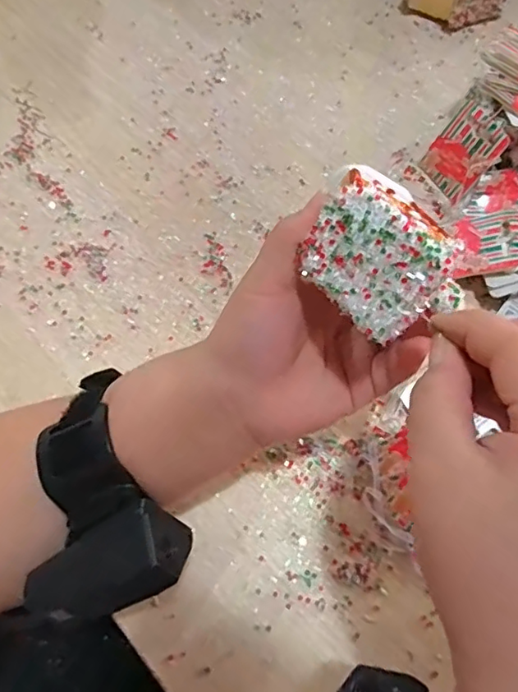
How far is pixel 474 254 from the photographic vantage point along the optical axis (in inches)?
13.51

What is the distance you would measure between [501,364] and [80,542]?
196 mm

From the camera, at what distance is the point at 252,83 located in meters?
0.43

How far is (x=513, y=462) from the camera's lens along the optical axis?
158 millimetres

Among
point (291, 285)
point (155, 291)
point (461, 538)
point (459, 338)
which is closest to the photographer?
point (461, 538)

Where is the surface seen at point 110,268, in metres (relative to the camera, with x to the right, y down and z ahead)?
(-0.102, -0.054, 0.378)

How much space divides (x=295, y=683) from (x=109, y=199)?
0.32 metres

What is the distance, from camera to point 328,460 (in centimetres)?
32.7

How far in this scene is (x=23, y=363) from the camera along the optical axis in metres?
0.36

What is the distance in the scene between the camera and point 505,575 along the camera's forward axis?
158 mm

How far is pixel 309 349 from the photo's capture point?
26.4 cm

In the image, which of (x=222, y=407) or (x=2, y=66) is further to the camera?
(x=2, y=66)

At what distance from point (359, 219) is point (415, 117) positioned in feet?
0.82

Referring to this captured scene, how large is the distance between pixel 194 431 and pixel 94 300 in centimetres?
15.7

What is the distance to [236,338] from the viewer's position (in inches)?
9.73

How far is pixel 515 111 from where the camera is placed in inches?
13.23

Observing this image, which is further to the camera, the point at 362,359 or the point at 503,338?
the point at 362,359

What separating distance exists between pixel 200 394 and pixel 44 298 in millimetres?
176

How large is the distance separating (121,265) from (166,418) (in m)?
0.16

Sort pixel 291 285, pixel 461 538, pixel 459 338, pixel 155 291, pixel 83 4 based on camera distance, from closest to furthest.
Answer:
pixel 461 538 → pixel 459 338 → pixel 291 285 → pixel 155 291 → pixel 83 4

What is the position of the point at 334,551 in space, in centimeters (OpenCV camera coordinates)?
(4.3, 11.2, 31.2)

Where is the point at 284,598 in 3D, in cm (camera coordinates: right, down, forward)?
(1.5, 13.3, 30.7)

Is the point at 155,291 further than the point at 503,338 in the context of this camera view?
Yes
